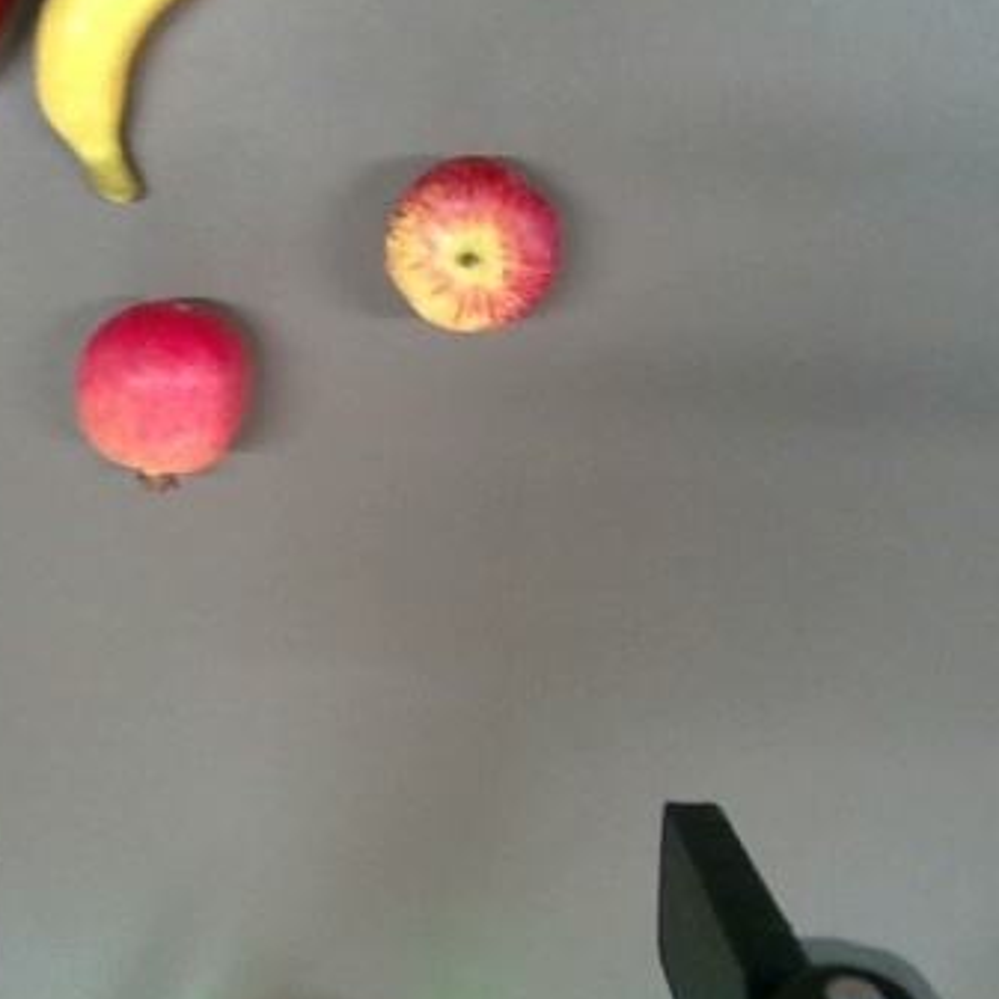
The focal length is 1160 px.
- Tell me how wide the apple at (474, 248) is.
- 7.2 cm
